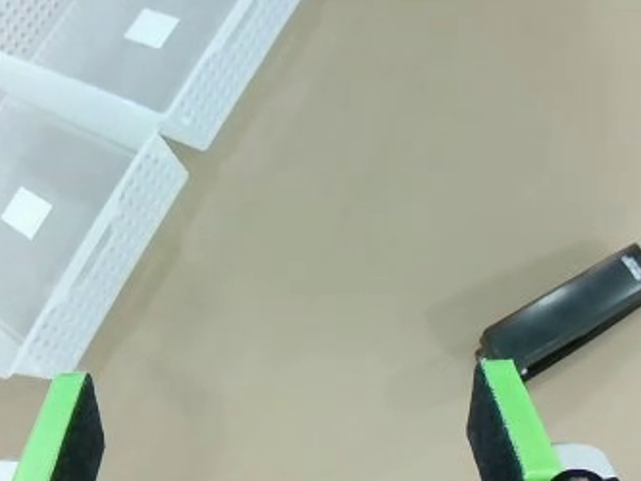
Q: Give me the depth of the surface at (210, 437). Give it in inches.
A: 18.2
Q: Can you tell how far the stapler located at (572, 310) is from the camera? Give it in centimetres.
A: 37.8
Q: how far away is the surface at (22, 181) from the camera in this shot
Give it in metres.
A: 0.601
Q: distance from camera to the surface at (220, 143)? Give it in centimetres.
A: 54.9
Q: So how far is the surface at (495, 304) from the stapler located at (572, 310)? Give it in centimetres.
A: 6.7
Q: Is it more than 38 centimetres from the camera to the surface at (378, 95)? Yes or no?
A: Yes.
